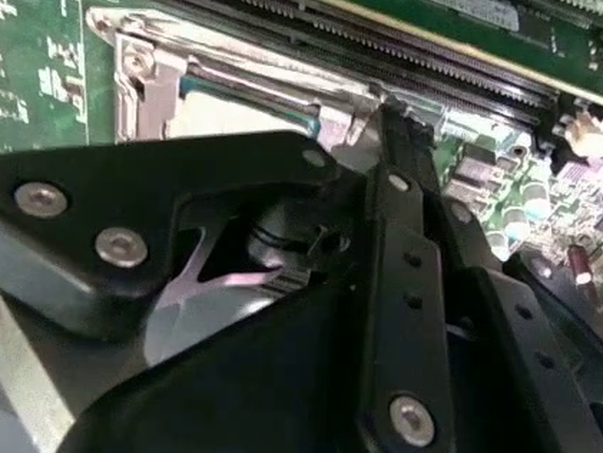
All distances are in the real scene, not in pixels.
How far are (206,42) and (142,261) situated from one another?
0.325 feet

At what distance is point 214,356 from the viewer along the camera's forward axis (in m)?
0.069

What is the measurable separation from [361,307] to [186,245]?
1.34 inches

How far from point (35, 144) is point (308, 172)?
0.473 feet

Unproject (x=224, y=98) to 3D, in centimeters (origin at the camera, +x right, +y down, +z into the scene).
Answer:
(-2.2, -3.7, 16.4)

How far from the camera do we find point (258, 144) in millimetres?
108

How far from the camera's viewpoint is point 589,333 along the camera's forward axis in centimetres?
10.2

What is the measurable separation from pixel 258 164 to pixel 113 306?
0.040 m

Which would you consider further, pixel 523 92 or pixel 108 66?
pixel 108 66

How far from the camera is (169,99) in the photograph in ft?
0.558

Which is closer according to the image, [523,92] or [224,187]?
[224,187]

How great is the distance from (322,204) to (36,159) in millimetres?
51

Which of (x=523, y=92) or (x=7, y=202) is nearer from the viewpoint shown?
(x=7, y=202)

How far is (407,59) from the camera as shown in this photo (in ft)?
0.486

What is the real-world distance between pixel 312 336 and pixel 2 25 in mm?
150

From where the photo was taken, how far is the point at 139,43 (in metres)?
0.158

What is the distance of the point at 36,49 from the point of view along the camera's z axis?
0.176m

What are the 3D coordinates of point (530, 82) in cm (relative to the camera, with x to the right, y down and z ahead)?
(5.8, -3.6, 13.7)

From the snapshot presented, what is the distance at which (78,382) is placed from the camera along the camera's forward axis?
70 millimetres

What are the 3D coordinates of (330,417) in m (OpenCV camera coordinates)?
(0.003, 0.022, 0.068)

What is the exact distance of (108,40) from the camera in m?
0.164

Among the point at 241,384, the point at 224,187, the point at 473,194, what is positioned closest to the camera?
the point at 241,384

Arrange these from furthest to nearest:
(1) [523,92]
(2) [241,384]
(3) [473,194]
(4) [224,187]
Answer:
(3) [473,194], (1) [523,92], (4) [224,187], (2) [241,384]
